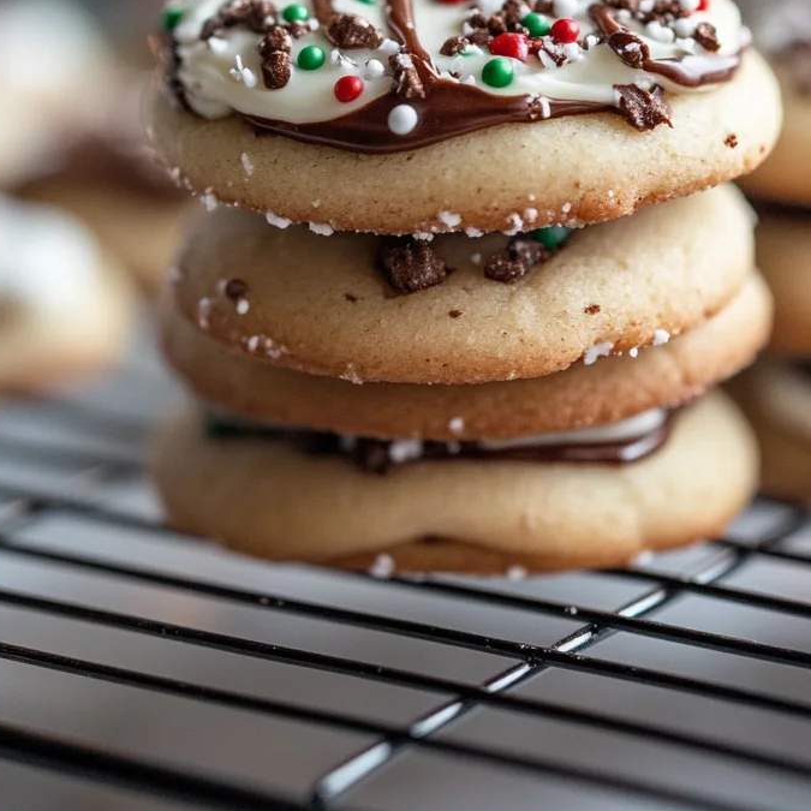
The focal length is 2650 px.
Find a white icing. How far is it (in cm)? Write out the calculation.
Pixel: (435, 25)
Endpoints: (178, 57), (739, 30)
Apparent size = √((739 - 178)² + (57 - 30)²) = 562 px
Physical size ≈ 6.3 cm
Distance from the camera = focal length · physical size / apparent size = 2650 · 6.3 / 562 = 29.7 cm
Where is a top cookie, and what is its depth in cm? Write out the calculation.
Pixel: (461, 78)
Endpoints: (167, 83), (765, 78)
Apparent size = √((765 - 167)² + (83 - 78)²) = 598 px
Physical size ≈ 6.7 cm
Distance from the camera = focal length · physical size / apparent size = 2650 · 6.7 / 598 = 29.7 cm
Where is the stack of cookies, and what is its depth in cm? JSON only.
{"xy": [461, 251], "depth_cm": 30.5}
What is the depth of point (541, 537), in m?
0.313
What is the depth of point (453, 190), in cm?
28.9
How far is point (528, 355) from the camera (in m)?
0.298
